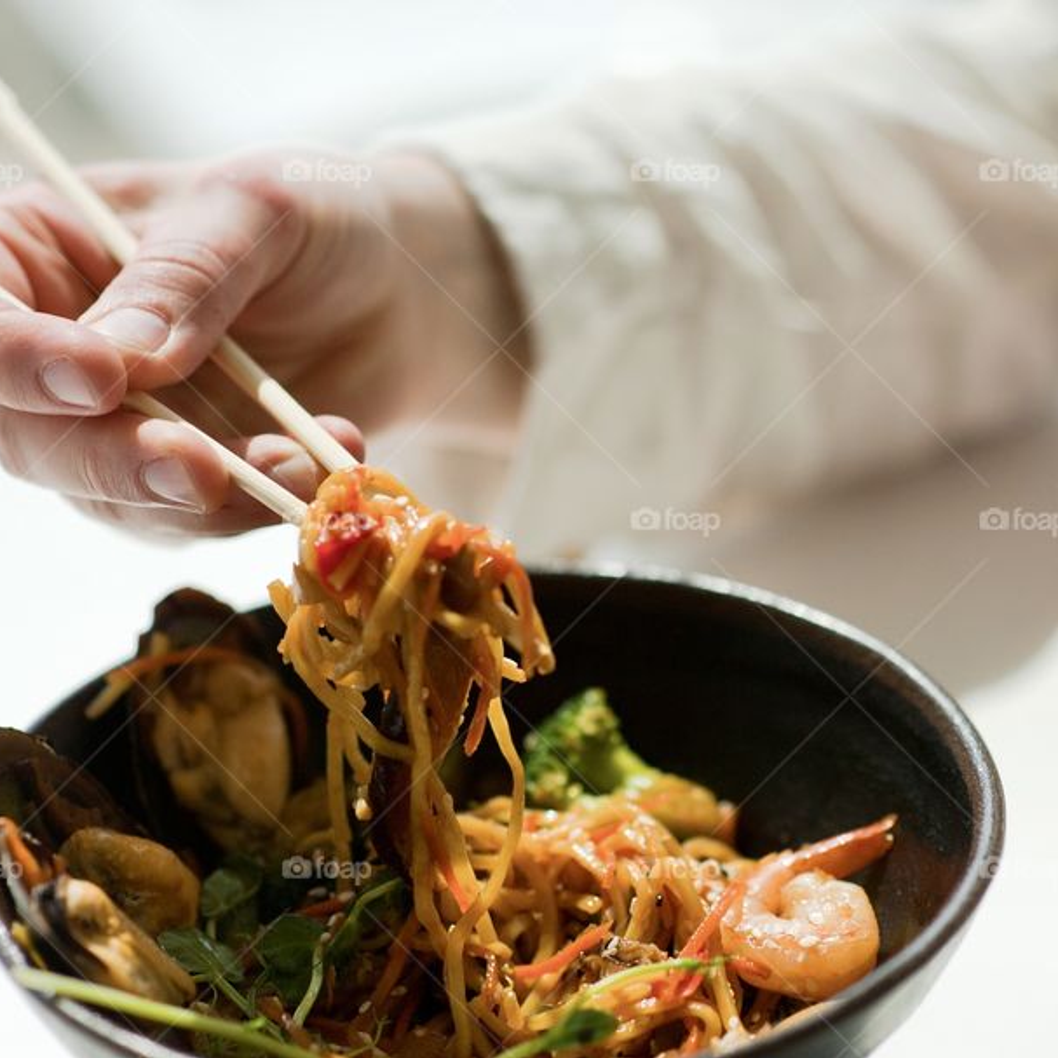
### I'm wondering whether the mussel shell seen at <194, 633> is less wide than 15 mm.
Nope.

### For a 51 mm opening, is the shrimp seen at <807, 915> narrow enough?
Yep.

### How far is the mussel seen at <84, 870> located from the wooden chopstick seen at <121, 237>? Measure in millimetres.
About 137 mm.

